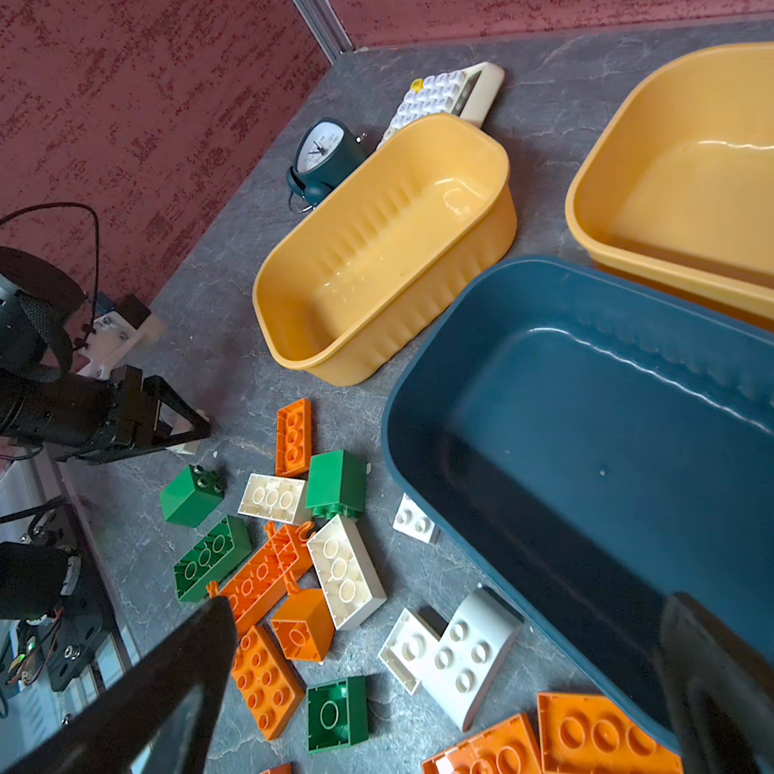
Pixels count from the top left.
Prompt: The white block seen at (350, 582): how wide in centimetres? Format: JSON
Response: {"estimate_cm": 4}

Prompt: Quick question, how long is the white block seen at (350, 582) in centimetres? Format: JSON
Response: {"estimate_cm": 7}

